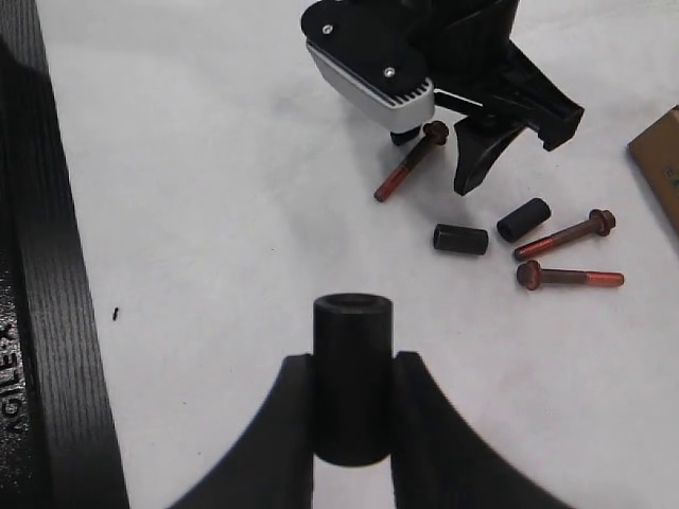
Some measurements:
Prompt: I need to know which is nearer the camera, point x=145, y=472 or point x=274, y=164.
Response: point x=145, y=472

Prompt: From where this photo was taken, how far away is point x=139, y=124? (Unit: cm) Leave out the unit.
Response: 37.7

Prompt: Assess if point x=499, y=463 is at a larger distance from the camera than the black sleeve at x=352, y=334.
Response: No

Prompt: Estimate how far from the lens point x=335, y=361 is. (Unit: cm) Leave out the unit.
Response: 10.6

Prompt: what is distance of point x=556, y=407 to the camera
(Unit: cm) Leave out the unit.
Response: 33.3

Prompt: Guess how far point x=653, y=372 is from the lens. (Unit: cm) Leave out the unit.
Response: 34.4

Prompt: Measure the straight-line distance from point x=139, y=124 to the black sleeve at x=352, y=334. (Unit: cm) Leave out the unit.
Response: 32.6

